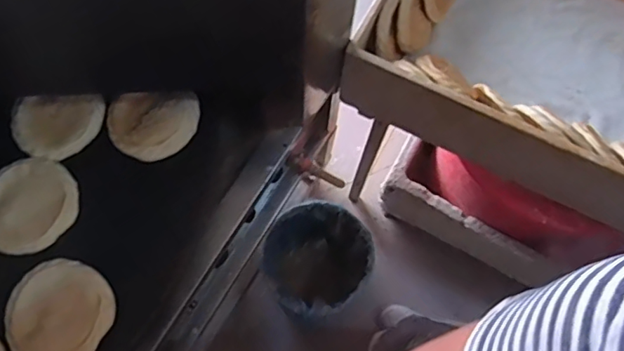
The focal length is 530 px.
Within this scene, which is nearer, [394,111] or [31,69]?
[31,69]

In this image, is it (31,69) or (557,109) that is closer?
(31,69)

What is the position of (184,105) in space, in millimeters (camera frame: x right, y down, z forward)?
(-189, -103, 788)

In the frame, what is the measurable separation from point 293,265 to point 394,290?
0.282m

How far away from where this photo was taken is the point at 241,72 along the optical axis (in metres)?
0.835

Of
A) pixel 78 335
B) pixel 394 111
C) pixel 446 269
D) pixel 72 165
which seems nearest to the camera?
pixel 78 335

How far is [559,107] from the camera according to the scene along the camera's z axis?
3.320 feet

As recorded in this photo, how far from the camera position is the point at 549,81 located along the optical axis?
1007 millimetres

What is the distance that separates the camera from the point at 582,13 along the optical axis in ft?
3.450

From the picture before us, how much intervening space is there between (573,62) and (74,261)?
3.046ft

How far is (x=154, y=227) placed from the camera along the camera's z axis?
80.0 cm

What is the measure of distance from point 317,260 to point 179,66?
0.718 metres

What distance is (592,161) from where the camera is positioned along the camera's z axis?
0.804 m

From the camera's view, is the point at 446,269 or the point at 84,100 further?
the point at 446,269

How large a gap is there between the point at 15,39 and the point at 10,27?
0.059 feet

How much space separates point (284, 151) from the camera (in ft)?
2.841

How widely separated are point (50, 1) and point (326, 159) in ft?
2.406

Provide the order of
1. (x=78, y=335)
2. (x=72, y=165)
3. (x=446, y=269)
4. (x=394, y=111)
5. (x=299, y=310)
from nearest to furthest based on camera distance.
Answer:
(x=78, y=335) < (x=72, y=165) < (x=394, y=111) < (x=299, y=310) < (x=446, y=269)

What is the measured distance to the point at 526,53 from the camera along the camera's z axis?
103.5 cm

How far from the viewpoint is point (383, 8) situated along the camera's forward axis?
904 mm

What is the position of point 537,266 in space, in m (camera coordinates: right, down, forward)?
(0.516, 0.208, 1.240)

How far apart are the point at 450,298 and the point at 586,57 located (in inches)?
27.10

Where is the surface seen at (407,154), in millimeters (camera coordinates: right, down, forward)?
(227, -51, 1281)
